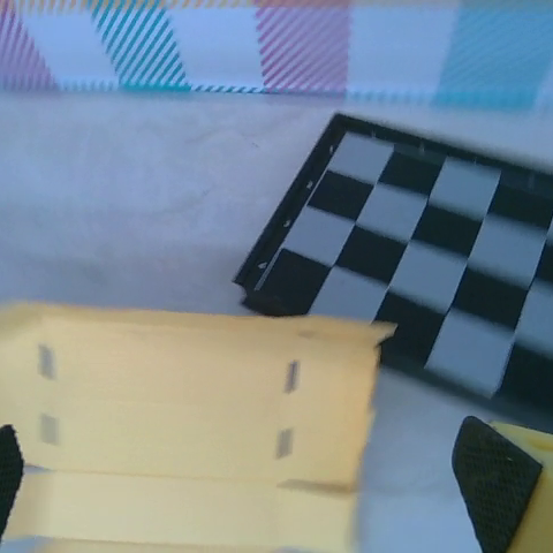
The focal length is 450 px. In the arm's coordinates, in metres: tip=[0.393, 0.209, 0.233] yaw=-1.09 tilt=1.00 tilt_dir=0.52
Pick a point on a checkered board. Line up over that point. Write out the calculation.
Checkered board: at (466, 248)
Going straight down, the gripper lands at: (262, 514)
Offset right in the image ≈ 0.148 m
Offset up in the image ≈ 0.158 m
Image right, in the arm's axes = (cos(yaw), sin(yaw)) = (cos(-1.09), sin(-1.09)) = (0.462, -0.887)
Image up, in the arm's axes = (-sin(yaw), cos(yaw)) = (0.887, 0.462)
Move = offset right * image right + offset up * image up = 0.148 * (0.462, -0.887) + 0.158 * (0.887, 0.462) = (0.209, -0.058) m
Target = tip + move = (0.393, 0.209) + (0.209, -0.058) = (0.602, 0.151) m
Length of the move = sqrt(0.209^2 + (-0.058)^2) = 0.217 m
Lined up before moving (within 0.02 m)? 0.217 >= 0.02, so no
